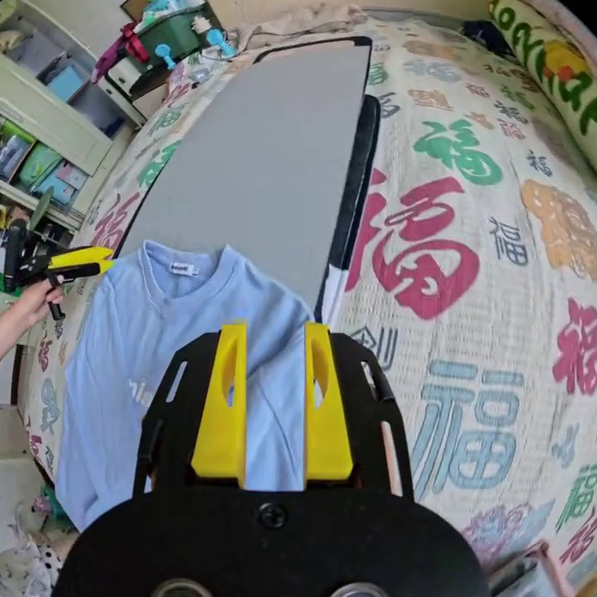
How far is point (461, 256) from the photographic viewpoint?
12.80 inches

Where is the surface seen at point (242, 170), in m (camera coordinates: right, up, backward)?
(-0.115, 0.283, -0.484)

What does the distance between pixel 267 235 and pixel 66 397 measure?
717 millimetres

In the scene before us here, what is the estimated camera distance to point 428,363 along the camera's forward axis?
0.294 m

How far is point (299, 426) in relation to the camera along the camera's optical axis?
26.9cm

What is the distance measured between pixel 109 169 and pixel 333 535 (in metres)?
3.255

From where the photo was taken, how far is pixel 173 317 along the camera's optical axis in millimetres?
394

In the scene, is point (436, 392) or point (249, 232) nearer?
point (436, 392)

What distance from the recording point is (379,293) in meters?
0.339

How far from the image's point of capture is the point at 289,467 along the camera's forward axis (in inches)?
10.28

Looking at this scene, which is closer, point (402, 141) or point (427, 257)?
point (427, 257)

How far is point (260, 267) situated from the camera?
382 millimetres

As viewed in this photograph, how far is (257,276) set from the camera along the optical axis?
370 mm

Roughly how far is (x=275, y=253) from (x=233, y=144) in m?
0.375

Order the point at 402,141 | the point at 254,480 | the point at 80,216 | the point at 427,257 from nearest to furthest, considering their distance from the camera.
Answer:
the point at 254,480
the point at 427,257
the point at 402,141
the point at 80,216

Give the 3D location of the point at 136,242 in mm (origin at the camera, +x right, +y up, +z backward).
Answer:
(-403, 153, -520)

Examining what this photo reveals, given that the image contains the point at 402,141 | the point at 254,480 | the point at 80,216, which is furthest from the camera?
the point at 80,216

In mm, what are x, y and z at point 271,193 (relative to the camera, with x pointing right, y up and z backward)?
(-47, 199, -434)

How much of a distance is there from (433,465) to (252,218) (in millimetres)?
483

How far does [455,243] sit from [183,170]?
2.117 ft

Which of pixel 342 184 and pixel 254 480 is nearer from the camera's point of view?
pixel 254 480

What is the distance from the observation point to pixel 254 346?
329mm

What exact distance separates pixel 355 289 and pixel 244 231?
21.7 centimetres
